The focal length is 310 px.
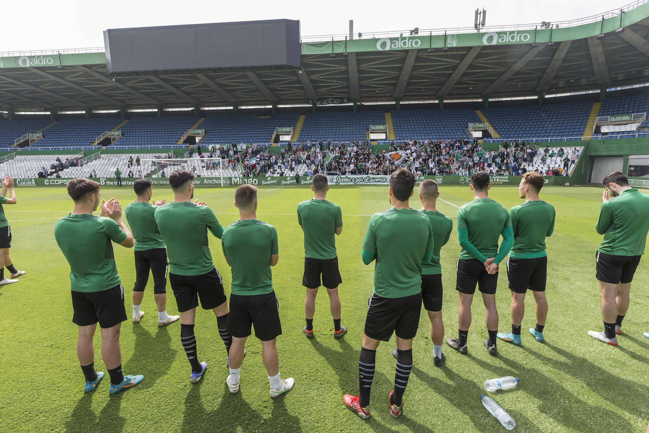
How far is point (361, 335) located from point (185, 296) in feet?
8.39

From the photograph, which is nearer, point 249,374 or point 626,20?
point 249,374

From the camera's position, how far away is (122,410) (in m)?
3.27

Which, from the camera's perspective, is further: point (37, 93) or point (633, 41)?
point (37, 93)

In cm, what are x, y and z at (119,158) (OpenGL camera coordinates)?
(-2612, 736, -3953)

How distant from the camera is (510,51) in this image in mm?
30734

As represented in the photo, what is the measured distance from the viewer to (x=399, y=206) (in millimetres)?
2988

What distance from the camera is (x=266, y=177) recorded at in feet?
111

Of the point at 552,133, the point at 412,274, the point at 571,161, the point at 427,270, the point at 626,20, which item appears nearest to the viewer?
the point at 412,274

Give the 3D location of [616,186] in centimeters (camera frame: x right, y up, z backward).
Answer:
(408, 41, -434)

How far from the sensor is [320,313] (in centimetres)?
538

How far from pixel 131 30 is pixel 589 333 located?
132 ft

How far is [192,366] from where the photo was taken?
372 centimetres

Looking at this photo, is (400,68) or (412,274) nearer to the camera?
(412,274)

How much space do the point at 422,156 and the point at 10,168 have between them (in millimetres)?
50652

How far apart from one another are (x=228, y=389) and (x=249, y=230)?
1954mm

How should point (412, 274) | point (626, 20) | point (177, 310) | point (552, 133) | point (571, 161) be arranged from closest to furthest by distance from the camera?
point (412, 274), point (177, 310), point (626, 20), point (571, 161), point (552, 133)

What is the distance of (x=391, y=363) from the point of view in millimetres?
4016

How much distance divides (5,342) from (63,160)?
151 ft

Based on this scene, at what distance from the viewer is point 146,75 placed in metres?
33.7

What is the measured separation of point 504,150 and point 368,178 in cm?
1623

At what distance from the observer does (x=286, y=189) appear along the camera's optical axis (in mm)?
27812

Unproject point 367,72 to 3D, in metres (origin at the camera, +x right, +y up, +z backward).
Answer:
(5.14, 17.15, -36.91)
